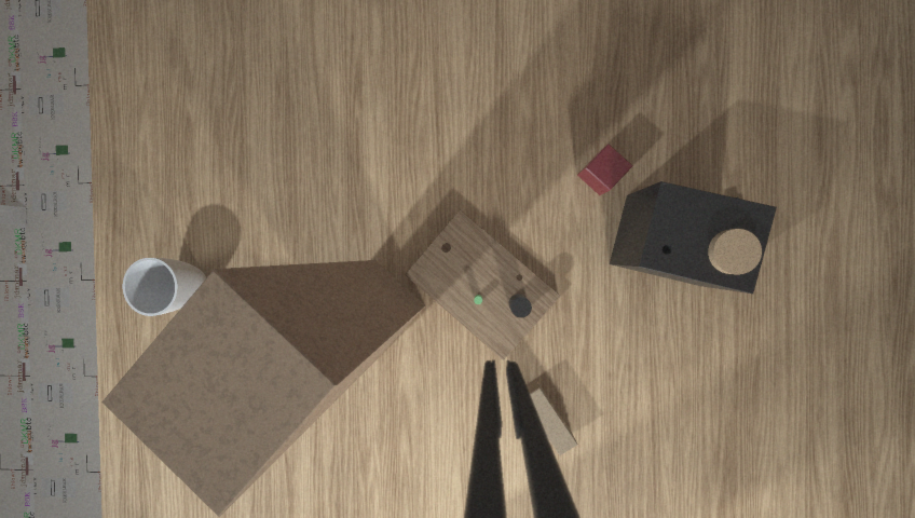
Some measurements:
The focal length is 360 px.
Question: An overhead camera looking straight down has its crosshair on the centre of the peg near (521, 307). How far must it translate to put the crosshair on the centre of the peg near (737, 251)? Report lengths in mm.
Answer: Roughly 193 mm.

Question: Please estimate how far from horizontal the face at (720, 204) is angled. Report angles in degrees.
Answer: Roughly 0°.

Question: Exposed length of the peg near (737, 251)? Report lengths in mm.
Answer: Roughly 8 mm.

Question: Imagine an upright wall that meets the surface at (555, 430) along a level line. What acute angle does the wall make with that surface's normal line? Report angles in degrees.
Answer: Roughly 0°.

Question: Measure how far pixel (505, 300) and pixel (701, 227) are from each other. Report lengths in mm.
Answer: Roughly 200 mm.

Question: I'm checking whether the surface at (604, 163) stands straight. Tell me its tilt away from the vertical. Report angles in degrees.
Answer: Roughly 90°.

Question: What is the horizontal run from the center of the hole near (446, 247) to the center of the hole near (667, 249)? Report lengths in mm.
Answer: Roughly 210 mm.

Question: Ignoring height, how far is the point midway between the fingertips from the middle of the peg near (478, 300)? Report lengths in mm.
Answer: Roughly 21 mm.

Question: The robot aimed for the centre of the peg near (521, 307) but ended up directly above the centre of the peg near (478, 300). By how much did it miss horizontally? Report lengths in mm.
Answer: Roughly 45 mm.

